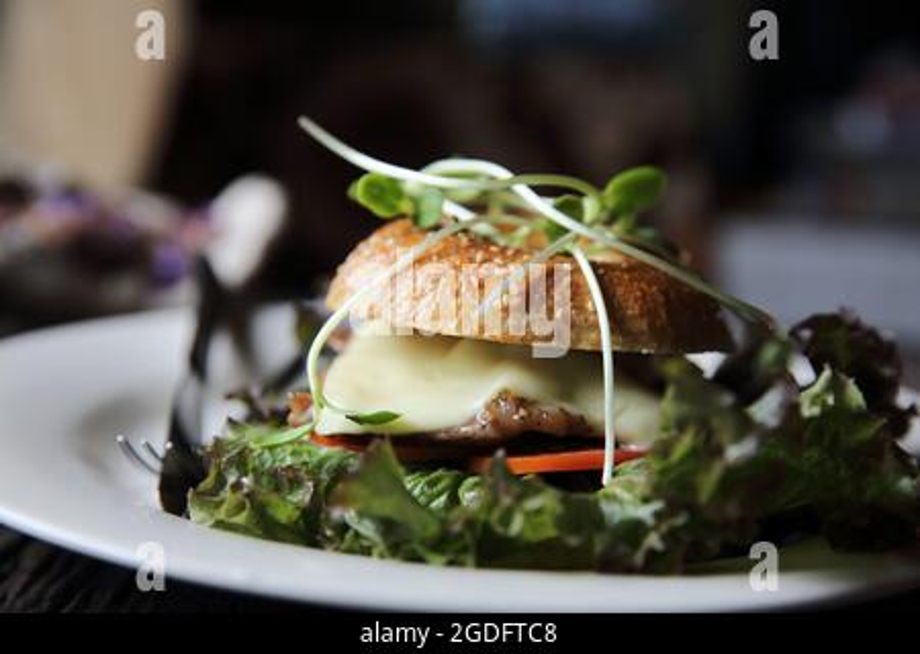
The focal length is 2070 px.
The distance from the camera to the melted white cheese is 553 mm.
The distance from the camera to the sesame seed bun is 540 mm.
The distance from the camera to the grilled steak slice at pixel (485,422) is 541 mm.
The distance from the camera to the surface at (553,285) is 536 mm.
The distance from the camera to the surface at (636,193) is 582 mm.
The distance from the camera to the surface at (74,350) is 716 mm.
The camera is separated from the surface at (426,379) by 559 mm.
